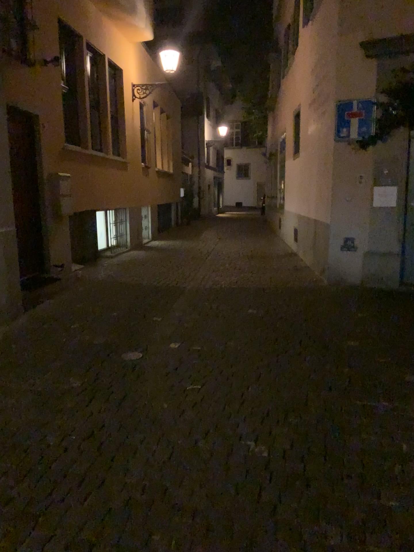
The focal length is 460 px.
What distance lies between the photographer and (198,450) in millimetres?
2693

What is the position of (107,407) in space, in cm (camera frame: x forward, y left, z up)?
(317, 68, -95)

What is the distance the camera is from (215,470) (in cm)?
251

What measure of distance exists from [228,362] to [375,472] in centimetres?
170

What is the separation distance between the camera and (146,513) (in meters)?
2.17

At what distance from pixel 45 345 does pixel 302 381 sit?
7.72ft

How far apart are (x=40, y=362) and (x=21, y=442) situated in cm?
123

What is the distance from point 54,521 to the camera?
82.4 inches

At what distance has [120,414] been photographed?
309cm

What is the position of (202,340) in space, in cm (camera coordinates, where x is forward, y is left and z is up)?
(453, 3, -70)

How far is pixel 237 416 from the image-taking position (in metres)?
3.08

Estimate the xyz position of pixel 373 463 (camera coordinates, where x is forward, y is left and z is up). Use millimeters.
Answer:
(2543, -925, -1073)

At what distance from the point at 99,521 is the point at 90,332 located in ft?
8.95

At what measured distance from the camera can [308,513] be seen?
7.19 feet

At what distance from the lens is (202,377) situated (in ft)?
12.1

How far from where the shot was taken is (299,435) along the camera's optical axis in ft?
9.30
